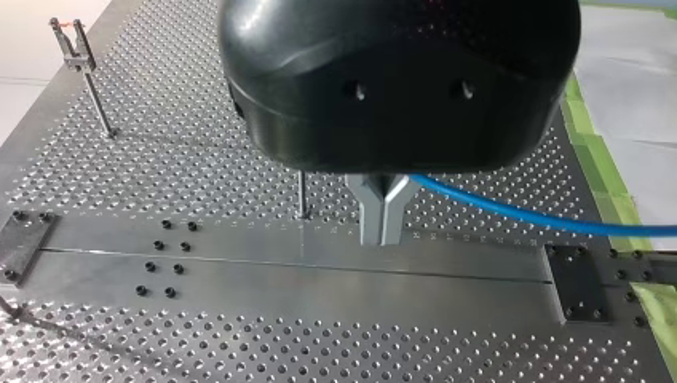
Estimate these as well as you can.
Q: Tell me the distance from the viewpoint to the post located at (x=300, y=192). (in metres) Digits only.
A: 0.569
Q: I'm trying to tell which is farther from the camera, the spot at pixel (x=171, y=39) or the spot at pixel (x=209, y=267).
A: spot at pixel (x=171, y=39)
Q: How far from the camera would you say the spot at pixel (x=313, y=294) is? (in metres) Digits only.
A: 0.524
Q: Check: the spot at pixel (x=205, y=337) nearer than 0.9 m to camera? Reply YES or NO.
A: YES
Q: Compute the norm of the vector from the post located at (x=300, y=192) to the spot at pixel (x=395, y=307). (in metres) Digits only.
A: 0.170
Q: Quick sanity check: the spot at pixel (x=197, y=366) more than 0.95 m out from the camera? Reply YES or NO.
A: NO
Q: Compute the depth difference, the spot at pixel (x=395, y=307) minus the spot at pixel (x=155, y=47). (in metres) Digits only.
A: -0.312
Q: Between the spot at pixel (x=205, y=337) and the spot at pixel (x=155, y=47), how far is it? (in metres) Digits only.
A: 0.557
